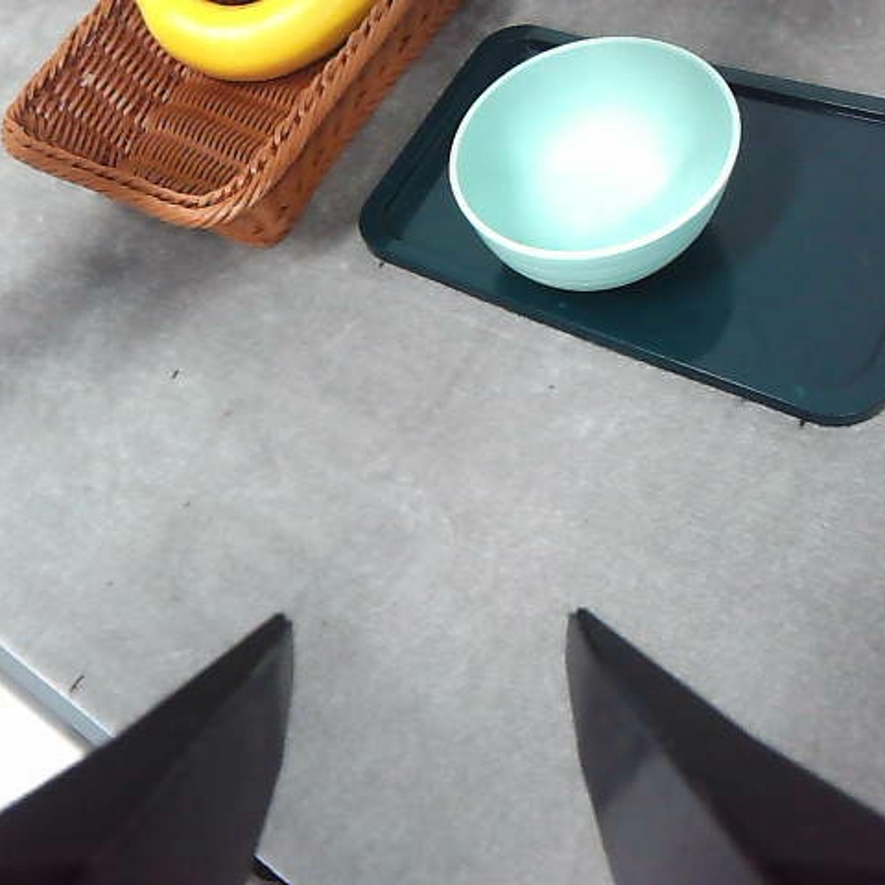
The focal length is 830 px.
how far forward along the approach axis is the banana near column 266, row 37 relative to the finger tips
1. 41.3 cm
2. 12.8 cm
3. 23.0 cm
1. 41.3 cm
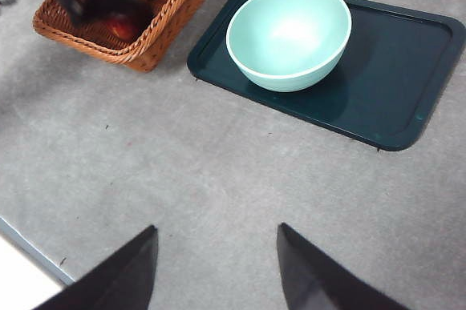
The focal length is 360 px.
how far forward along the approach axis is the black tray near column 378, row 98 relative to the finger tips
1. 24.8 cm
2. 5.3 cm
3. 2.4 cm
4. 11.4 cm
1. 24.8 cm
